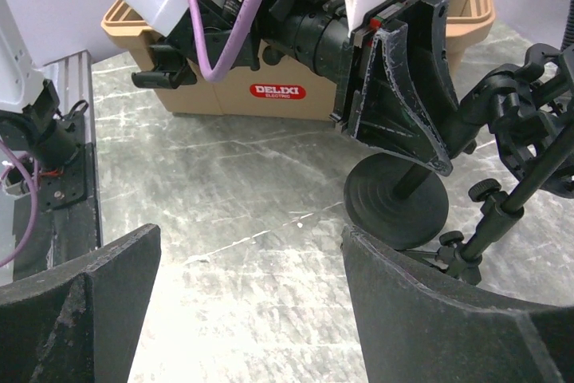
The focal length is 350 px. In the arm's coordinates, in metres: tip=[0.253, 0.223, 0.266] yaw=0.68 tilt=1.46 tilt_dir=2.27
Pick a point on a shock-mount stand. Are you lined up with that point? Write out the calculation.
Shock-mount stand: pixel (539, 129)
Going straight down, the gripper lands at: (297, 343)
Error right in the image ~ 0.164 m
Error up in the image ~ 0.074 m
Image right, in the arm's axes = (cos(yaw), sin(yaw)) = (cos(0.68), sin(0.68)) = (0.778, 0.629)
Image up, in the arm's axes = (-sin(yaw), cos(yaw)) = (-0.629, 0.778)
Move = error right * image right + error up * image up = 0.164 * (0.778, 0.629) + 0.074 * (-0.629, 0.778) = (0.081, 0.161) m
Goal = tip + move = (0.253, 0.223) + (0.081, 0.161) = (0.334, 0.384) m
Distance to move = sqrt(0.081**2 + 0.161**2) = 0.180 m
Lined up (within 0.02 m)? 0.180 >= 0.02, so no
